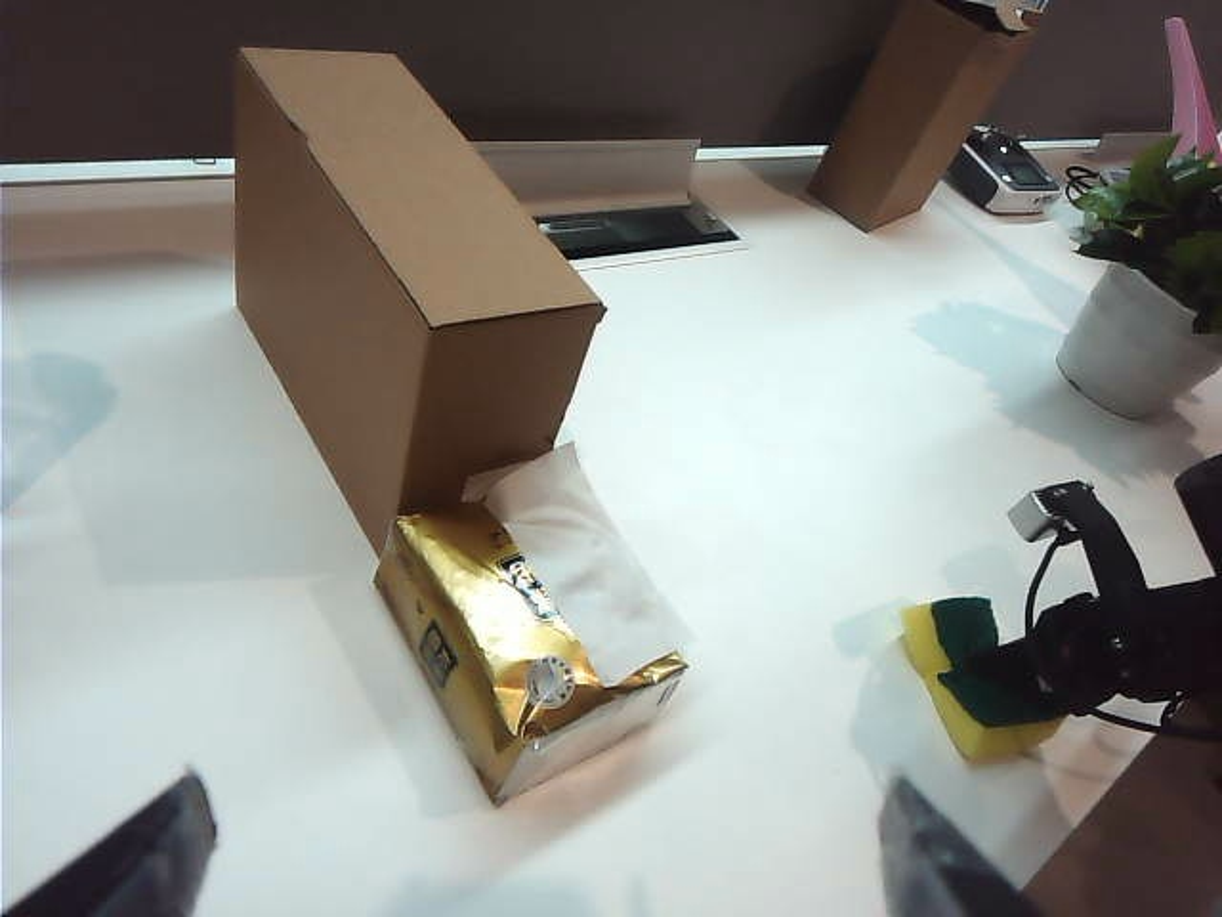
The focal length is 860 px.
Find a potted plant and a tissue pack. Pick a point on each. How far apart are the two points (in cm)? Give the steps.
Potted plant: pixel (1142, 342), depth ≈ 84.0 cm
Tissue pack: pixel (527, 705), depth ≈ 38.2 cm
Difference across the image ≈ 58.4 cm
Depth difference = 84.0 - 38.2 = 45.8 cm
Straight-line distance = √(difference across the image² + depth difference²) = √(58.4² + 45.8²) = 74.2 cm
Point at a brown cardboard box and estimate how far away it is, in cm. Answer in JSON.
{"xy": [422, 323], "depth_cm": 36.0}
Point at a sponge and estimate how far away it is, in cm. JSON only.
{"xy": [990, 725], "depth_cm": 51.5}
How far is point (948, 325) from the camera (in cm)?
92.5
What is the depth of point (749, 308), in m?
0.808
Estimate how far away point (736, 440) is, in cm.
66.1
